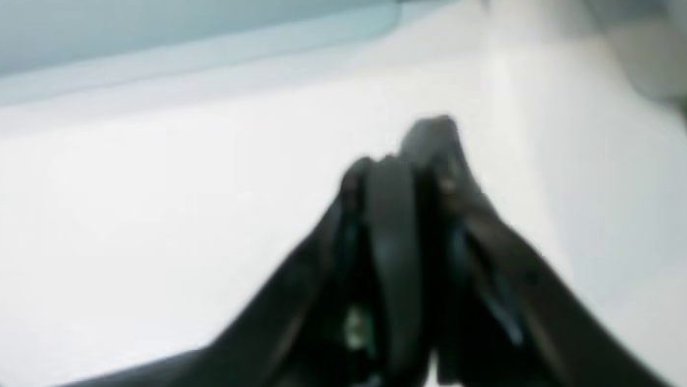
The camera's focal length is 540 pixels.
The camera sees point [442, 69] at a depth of 536 millimeters.
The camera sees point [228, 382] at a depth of 64 millimeters.
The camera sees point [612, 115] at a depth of 435 millimeters.
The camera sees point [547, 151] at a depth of 429 millimeters.
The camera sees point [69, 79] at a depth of 678 millimeters.
